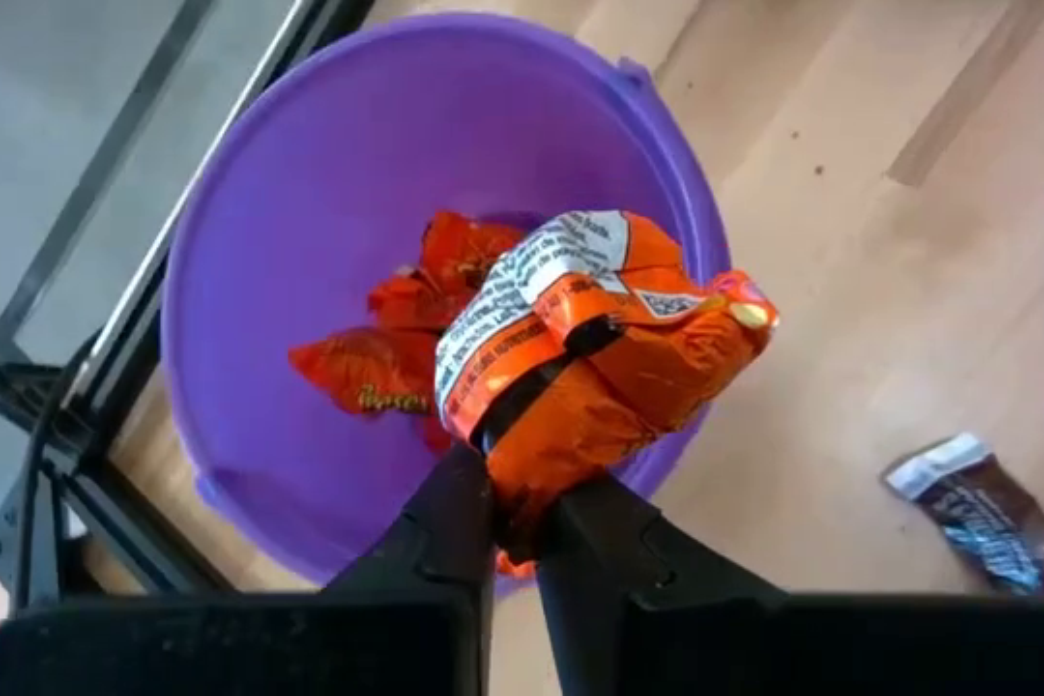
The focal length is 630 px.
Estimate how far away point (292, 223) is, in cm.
20.4
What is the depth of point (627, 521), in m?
0.073
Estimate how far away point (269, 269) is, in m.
0.206
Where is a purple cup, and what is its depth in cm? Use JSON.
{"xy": [248, 213], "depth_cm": 18.9}
